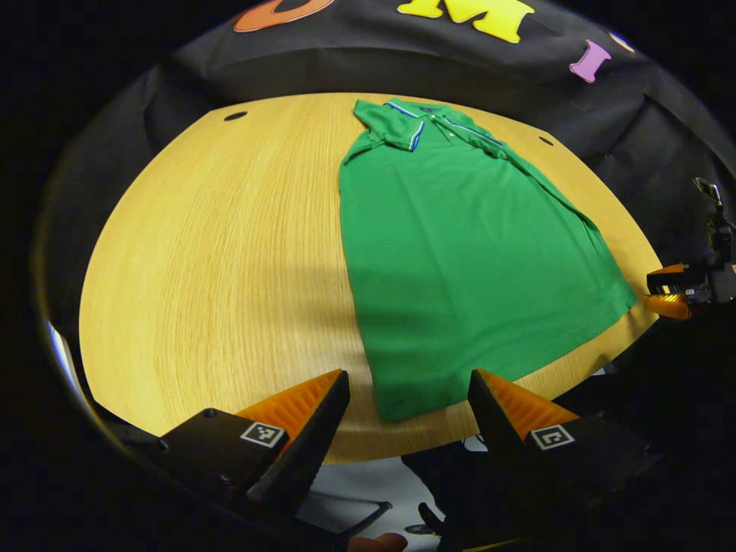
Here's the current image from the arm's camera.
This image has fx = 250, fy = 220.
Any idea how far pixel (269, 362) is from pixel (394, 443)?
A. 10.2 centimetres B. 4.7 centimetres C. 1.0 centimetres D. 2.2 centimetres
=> A.
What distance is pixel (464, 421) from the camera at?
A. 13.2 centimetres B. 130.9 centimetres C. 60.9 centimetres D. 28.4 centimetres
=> A.
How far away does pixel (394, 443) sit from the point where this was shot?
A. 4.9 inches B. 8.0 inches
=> A.
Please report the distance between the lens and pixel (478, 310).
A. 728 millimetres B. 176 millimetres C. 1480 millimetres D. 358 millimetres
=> B.
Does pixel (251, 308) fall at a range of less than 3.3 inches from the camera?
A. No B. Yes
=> A.
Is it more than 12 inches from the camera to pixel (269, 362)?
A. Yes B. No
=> B.
